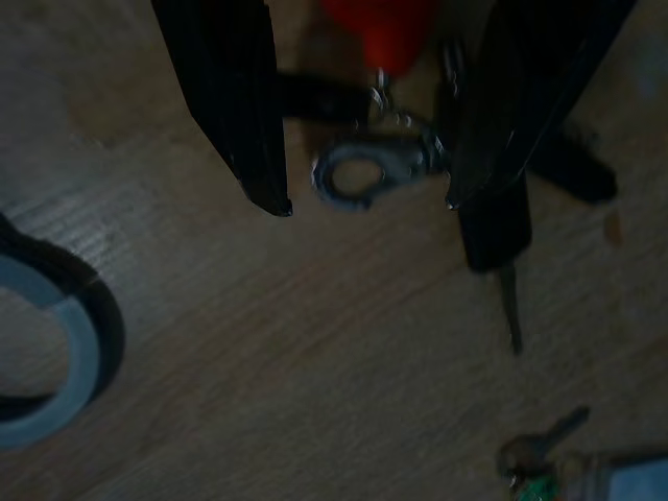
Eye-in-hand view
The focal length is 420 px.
1. Estimate the camera's range to the silver clasp at (365, 172). A rough figure will do.
The camera is 138 mm from the silver clasp at (365, 172).
2. Which is the closer of the two, point (534, 113) or point (402, 383)?
Point (534, 113) sits closer.
3. I'd like the distance from the camera to point (362, 288). A rough figure will do.
Around 149 mm.
4. Tell me how far into the scene point (227, 424) sits, measured from the camera. A rough figure will do.
About 155 mm.
5. Find the distance between point (256, 359) and the camera. A rough figure will do.
Somewhere near 150 mm.
